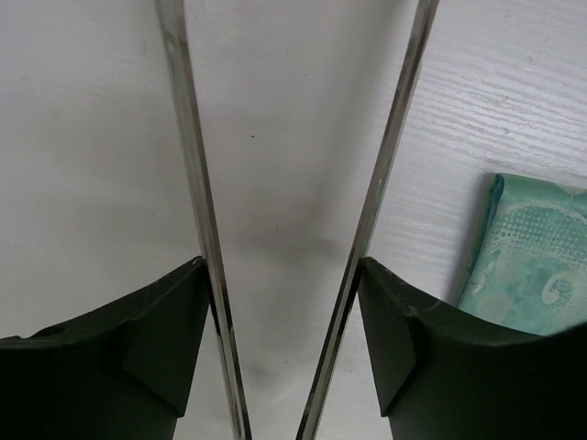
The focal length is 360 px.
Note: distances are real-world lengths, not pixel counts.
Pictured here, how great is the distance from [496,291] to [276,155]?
0.12 m

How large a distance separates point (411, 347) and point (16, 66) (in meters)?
0.20

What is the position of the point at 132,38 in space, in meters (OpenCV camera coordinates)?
(-0.072, -0.083, 0.157)

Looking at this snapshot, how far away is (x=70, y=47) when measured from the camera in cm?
16.1

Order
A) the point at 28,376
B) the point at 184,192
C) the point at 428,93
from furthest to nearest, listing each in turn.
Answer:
1. the point at 184,192
2. the point at 428,93
3. the point at 28,376

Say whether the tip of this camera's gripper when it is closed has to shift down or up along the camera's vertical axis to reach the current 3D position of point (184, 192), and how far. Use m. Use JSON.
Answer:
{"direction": "up", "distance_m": 0.032}

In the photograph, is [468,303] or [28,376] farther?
[468,303]

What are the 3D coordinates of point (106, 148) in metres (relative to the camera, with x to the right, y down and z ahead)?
(-0.090, -0.036, 0.170)

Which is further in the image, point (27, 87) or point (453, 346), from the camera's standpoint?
point (27, 87)

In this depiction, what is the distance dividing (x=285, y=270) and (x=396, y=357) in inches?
3.54

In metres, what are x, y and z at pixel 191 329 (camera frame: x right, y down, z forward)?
(-0.036, 0.036, 0.124)

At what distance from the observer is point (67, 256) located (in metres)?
0.19

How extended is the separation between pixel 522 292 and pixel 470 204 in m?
0.05

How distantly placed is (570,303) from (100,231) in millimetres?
224

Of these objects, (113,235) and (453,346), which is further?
(113,235)

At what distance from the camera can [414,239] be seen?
0.17 m

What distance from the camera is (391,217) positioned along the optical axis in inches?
6.44

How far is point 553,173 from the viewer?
0.499 ft

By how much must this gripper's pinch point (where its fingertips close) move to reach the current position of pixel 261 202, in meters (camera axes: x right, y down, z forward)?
(-0.010, -0.027, 0.019)

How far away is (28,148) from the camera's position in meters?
0.17

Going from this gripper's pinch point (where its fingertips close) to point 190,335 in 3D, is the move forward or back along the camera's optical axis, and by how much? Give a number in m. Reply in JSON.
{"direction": "back", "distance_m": 0.027}

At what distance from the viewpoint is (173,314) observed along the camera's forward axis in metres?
0.11

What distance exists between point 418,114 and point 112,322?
5.39 inches

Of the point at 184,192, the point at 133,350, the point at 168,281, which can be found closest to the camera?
the point at 133,350

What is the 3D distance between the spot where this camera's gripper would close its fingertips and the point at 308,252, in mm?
25

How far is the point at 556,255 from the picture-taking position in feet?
0.50

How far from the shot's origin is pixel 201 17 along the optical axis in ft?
0.50
